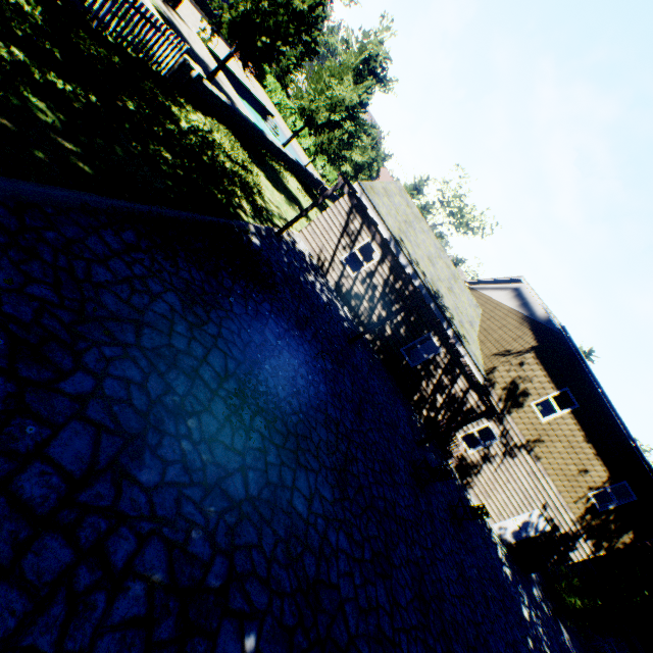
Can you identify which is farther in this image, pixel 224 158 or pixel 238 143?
pixel 238 143

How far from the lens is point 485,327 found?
1978 cm

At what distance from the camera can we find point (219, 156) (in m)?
11.4

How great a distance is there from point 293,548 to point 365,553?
82.5 inches

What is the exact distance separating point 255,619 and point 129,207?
6168mm

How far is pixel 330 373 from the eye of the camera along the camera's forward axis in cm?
918

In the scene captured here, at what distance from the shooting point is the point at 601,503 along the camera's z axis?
1697 cm

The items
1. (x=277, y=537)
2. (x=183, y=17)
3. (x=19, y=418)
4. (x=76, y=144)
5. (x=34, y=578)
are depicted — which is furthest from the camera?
(x=183, y=17)

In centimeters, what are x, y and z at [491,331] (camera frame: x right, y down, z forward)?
(940, 26, 1862)

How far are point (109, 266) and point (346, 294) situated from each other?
37.0ft

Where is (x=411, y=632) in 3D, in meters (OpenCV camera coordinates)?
(1.53, 5.49, 5.87)

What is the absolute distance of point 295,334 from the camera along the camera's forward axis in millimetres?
8664

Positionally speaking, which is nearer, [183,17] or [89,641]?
[89,641]

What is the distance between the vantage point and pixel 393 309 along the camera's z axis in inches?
583

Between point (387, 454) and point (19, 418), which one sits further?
point (387, 454)

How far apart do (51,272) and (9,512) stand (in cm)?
255

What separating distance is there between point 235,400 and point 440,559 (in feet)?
24.6

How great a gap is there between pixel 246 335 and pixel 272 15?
12633 millimetres

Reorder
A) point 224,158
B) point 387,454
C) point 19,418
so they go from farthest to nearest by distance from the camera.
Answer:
point 224,158 → point 387,454 → point 19,418

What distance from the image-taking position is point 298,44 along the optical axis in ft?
40.2

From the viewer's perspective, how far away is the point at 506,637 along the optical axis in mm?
9625

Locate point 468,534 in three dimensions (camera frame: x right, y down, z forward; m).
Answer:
(5.24, 7.65, 12.03)

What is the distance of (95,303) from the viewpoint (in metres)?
4.06
